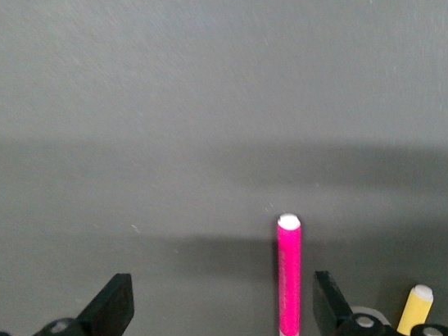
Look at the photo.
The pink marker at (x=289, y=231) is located 3 in from the end effector's fingertips.
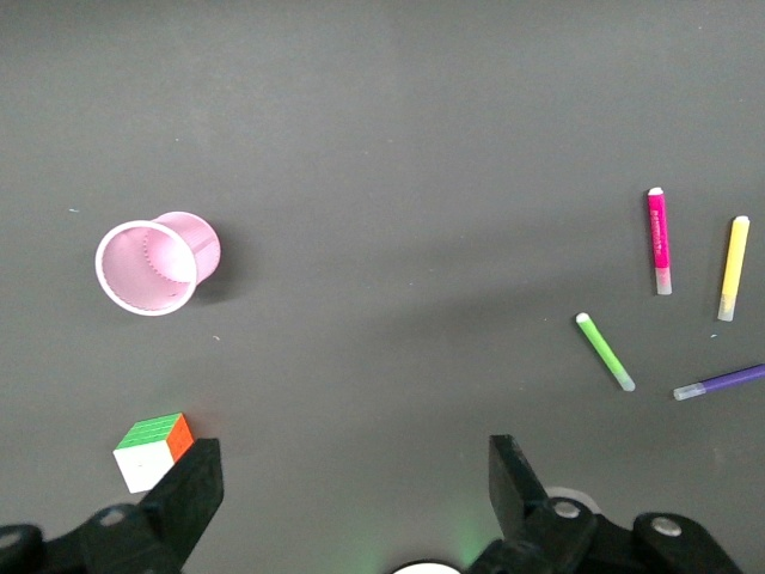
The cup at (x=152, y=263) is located 17 in from the end effector's fingertips.
